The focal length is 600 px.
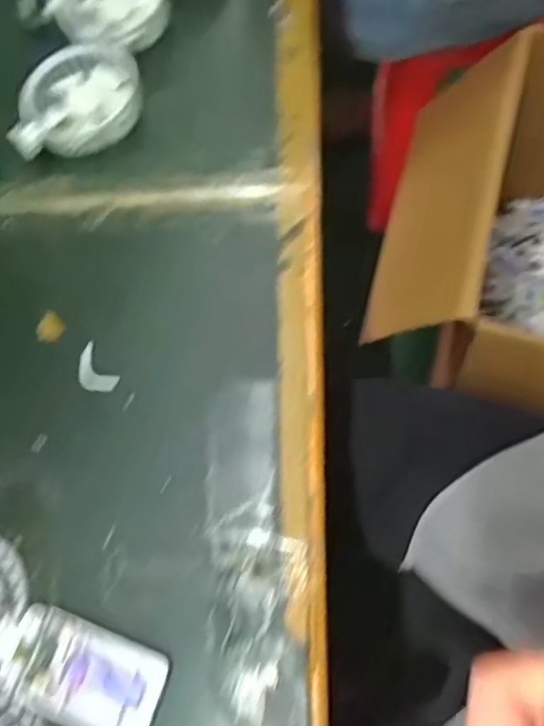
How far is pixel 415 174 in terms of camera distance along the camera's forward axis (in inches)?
29.54

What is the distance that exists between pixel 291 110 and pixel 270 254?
0.12 meters

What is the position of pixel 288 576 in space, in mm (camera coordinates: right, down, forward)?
(10, 130, 367)

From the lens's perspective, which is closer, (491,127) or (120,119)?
(120,119)

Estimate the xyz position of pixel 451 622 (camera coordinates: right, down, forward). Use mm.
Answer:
(146, 211, 495)

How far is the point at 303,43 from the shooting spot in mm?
479

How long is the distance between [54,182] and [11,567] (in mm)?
288

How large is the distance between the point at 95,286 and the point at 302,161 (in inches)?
7.14

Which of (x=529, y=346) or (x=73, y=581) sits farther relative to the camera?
(x=529, y=346)

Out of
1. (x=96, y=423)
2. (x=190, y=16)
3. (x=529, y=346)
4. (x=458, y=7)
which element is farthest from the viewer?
(x=458, y=7)

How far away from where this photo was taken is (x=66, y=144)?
47.1 centimetres

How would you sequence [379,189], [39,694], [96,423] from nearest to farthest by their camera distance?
[39,694]
[96,423]
[379,189]

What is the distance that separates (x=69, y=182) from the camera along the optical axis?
0.47 m

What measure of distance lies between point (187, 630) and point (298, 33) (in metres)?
0.45

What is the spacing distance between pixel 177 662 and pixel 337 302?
2.845ft

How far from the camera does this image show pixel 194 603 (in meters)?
0.37

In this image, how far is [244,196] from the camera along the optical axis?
452mm

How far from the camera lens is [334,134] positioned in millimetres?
1135

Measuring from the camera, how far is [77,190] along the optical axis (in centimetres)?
46.9

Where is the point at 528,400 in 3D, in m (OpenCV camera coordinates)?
(0.252, 0.036, 0.596)

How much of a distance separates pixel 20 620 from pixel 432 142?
2.223 feet

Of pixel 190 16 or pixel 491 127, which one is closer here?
pixel 190 16

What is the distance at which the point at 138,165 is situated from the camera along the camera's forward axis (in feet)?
1.56
